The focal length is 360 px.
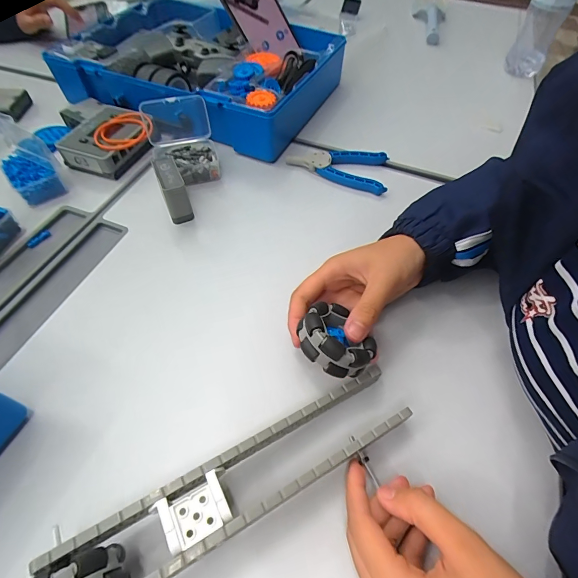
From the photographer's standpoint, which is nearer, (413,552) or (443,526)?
(443,526)

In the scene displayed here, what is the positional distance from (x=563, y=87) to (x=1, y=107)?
66.9 centimetres

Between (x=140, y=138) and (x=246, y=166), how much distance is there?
133 mm

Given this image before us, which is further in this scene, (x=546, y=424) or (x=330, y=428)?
(x=330, y=428)

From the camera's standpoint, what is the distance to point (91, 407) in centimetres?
31.0

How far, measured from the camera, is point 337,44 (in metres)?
0.516

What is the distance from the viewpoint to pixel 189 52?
0.511 metres

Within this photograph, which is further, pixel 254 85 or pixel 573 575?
pixel 254 85

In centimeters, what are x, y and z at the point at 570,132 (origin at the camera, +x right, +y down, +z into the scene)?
(16.4, -9.2, 20.0)

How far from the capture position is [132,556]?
24.4 cm

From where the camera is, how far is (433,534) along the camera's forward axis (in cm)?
20.9

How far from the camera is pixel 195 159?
431 millimetres

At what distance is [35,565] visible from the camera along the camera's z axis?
20.8 cm

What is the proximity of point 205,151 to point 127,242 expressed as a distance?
15.0 cm

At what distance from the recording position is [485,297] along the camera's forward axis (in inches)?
13.99

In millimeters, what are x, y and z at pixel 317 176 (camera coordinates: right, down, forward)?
(37, -143, 447)

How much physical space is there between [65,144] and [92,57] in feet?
0.551

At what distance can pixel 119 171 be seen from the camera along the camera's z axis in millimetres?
438

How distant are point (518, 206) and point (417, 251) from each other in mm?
85

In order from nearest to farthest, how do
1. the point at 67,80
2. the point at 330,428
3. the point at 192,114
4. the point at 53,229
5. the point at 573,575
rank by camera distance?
1. the point at 573,575
2. the point at 330,428
3. the point at 53,229
4. the point at 192,114
5. the point at 67,80

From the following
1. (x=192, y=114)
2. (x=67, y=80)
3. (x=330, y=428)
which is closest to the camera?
(x=330, y=428)

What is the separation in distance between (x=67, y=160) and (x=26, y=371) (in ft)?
0.896

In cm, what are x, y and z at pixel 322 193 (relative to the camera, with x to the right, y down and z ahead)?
(4.3, -12.0, 44.2)
